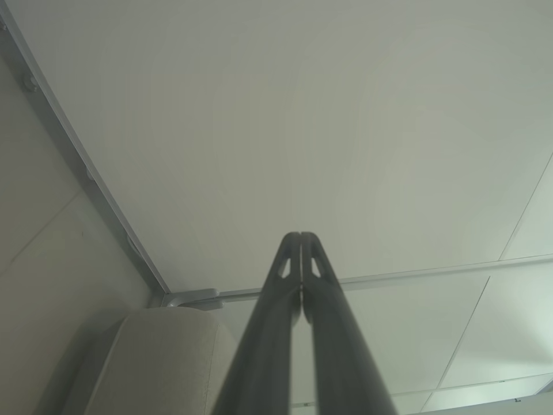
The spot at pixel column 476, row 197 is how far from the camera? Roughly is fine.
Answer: 0.64 metres
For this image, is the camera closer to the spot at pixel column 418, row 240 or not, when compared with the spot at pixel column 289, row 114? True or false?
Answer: False
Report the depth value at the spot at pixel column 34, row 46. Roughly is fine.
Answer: 0.55 metres
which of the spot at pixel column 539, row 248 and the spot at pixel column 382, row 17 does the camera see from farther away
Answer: The spot at pixel column 539, row 248
